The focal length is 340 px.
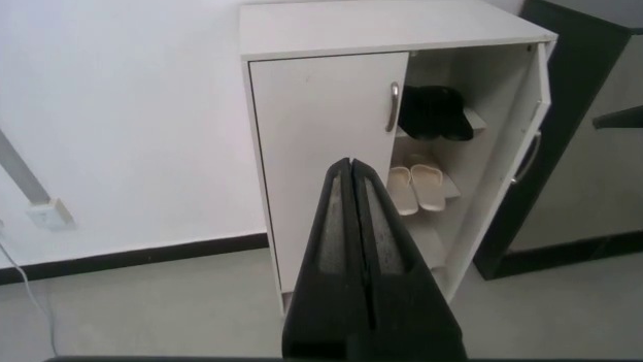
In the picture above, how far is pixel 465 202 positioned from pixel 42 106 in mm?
1072

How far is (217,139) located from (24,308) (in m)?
0.849

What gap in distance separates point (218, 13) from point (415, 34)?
1.410ft

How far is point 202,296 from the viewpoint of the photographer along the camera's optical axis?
43.00 inches

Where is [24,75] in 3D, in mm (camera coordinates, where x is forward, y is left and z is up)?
(735, 647, 229)

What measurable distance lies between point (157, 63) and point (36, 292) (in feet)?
2.967

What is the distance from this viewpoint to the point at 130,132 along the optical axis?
86.1cm

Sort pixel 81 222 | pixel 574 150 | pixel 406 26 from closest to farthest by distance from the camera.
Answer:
pixel 406 26 → pixel 574 150 → pixel 81 222

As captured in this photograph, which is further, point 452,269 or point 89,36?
point 452,269

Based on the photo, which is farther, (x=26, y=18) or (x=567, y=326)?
(x=567, y=326)

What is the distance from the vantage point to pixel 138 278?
44.37 inches

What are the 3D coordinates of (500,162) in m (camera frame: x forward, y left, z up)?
(0.755, -0.405, 0.042)

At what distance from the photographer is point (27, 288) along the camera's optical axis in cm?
109.9

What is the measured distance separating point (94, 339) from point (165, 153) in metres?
0.613

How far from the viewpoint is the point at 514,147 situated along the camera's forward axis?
711mm

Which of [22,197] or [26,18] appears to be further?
[22,197]

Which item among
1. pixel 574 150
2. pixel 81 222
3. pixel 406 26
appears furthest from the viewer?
pixel 81 222

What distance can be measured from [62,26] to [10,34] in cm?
10.0

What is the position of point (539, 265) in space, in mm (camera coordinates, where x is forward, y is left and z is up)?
(1162, -766, -297)

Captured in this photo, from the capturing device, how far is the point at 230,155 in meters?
0.958

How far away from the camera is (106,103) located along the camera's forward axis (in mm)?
804

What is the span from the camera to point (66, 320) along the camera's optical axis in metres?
1.037

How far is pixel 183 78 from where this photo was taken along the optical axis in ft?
2.627
